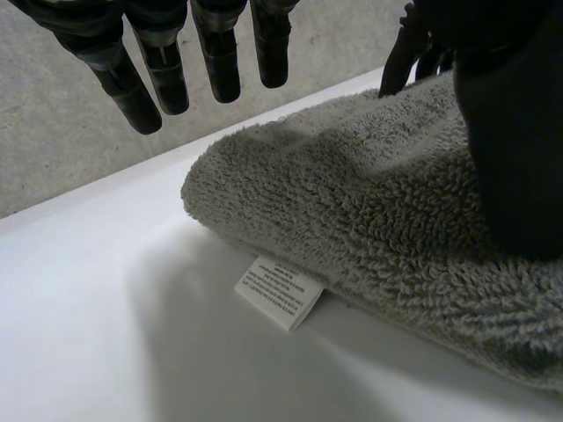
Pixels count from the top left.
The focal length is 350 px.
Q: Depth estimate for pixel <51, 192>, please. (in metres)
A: 0.564 m
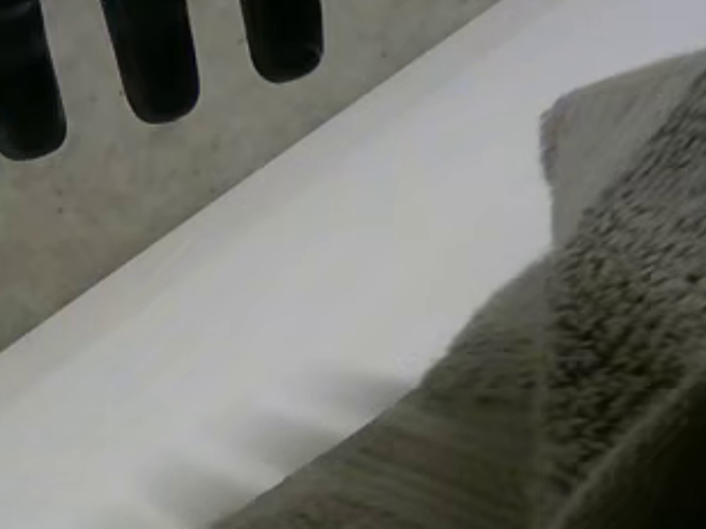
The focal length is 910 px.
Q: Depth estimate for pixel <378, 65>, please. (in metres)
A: 0.744 m
